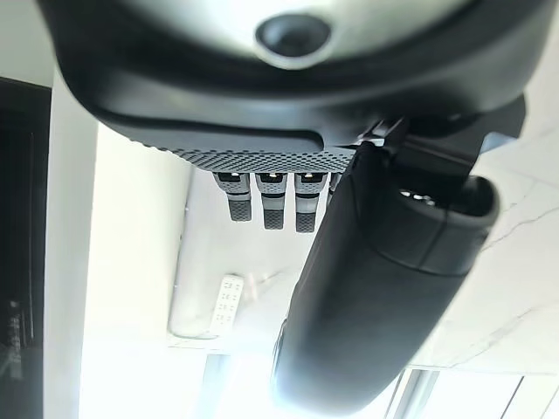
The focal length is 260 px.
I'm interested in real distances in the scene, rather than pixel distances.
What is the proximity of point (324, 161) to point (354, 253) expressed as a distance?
49 mm

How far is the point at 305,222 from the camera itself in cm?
20.2

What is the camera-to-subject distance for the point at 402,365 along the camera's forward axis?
0.070 m

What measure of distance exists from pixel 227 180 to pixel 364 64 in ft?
0.382

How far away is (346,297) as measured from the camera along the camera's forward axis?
6.4 cm

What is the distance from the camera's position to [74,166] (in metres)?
0.251

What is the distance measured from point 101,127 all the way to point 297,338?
0.877 feet

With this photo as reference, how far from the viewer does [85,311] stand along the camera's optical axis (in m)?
0.288

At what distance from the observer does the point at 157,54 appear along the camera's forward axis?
0.045 m

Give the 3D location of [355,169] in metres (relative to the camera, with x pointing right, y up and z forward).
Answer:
(0.015, 0.012, 0.062)

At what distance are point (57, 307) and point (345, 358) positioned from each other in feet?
1.123

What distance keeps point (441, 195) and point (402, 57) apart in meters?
0.027

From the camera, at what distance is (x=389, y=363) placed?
0.229 ft

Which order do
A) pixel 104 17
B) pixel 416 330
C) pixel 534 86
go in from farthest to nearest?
pixel 534 86 → pixel 416 330 → pixel 104 17

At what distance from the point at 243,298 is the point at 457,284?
0.860 m

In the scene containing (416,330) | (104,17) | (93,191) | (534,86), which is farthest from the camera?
(534,86)

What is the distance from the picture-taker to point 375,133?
0.060m

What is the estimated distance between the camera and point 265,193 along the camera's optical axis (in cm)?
17.7

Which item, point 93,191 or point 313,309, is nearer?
point 313,309

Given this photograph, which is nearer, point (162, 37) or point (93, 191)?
point (162, 37)

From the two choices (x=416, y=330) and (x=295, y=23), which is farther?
(x=416, y=330)

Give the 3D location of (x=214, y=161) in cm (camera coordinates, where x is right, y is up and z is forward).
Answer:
(-3.0, 2.3, 10.4)

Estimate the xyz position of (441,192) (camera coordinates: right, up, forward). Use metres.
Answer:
(0.030, 0.006, 0.053)
